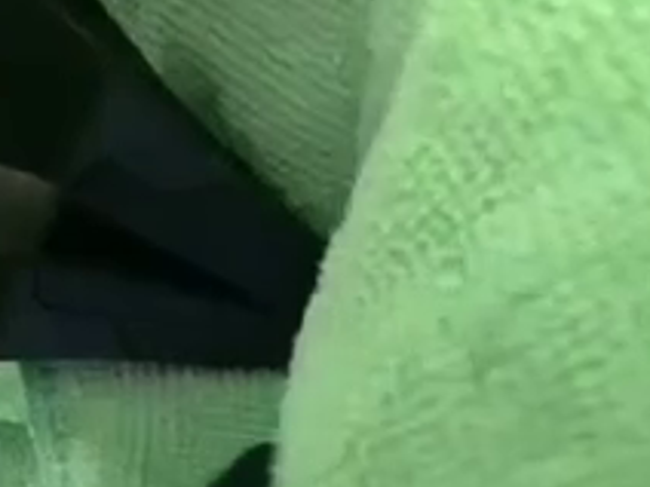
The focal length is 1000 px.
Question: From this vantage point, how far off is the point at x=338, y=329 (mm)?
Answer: about 89 millimeters

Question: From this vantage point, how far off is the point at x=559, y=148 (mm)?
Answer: about 82 millimeters

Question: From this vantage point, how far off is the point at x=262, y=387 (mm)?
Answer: about 144 millimeters

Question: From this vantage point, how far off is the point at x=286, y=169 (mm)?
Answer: about 144 millimeters

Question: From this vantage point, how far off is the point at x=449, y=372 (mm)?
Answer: about 79 millimeters

